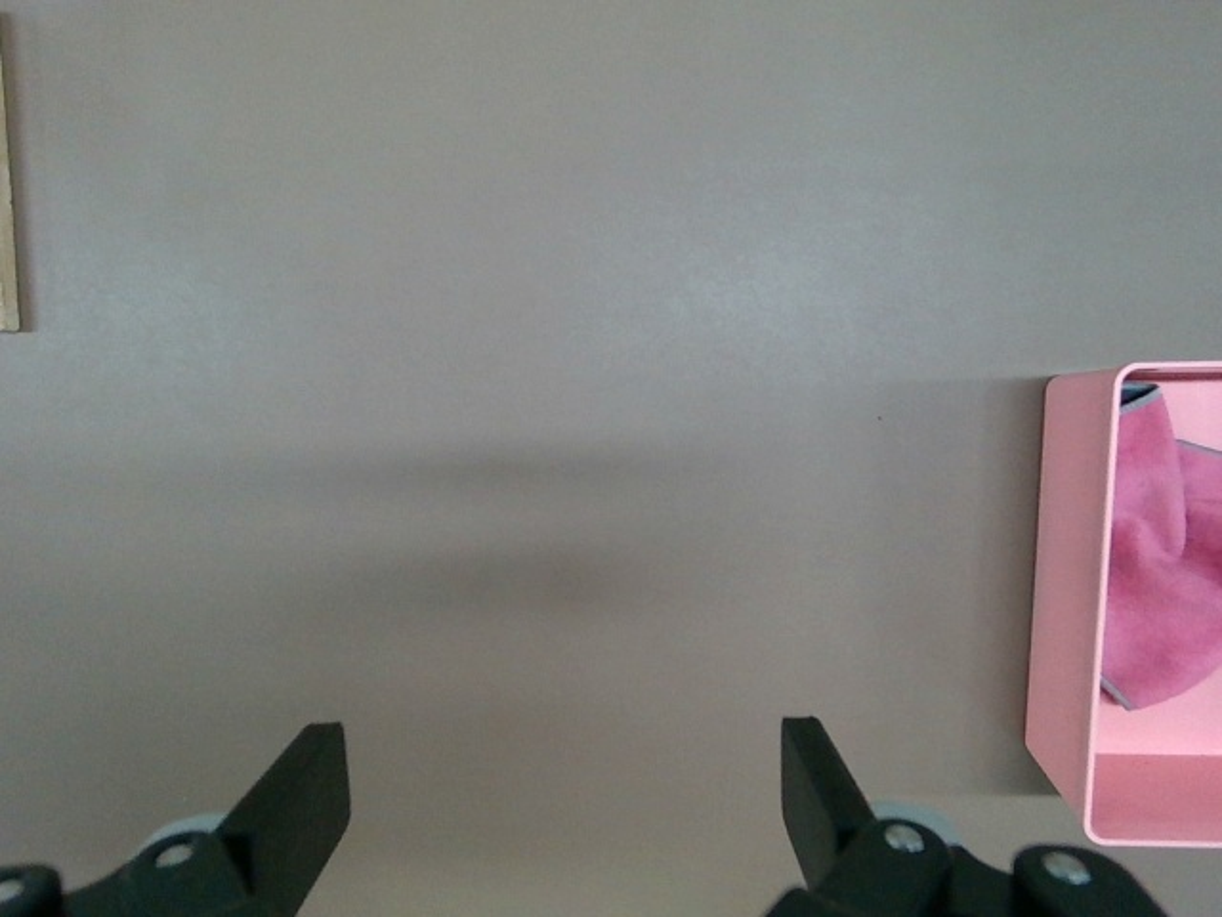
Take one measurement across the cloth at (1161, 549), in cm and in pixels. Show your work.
Physical size ~ 22.5 cm
Endpoints: (1161, 396), (1161, 700)
Size in the image = 700 - 396 = 304 px
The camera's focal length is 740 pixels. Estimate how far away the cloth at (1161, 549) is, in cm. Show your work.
Depth = focal length * physical size / size in the image = 740 * 22.5 / 304 = 54.8 cm
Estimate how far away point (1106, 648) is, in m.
0.55
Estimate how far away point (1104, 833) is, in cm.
49.4
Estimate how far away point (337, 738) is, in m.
0.16
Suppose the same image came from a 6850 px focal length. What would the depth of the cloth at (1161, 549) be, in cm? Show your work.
Depth = focal length * physical size / size in the image = 6850 * 22.5 / 304 = 507.0 cm
